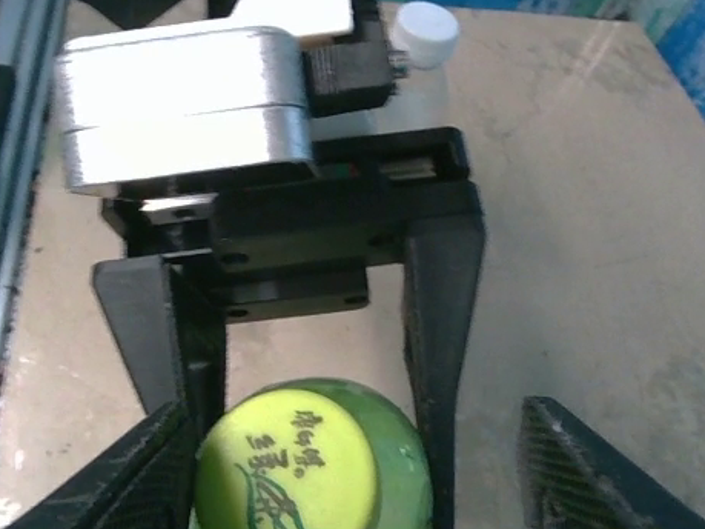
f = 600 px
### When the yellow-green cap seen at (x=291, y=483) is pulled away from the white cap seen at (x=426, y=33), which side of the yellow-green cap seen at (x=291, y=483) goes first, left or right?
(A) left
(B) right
A

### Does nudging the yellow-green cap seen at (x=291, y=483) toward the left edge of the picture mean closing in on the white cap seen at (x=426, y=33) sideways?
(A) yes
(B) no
B

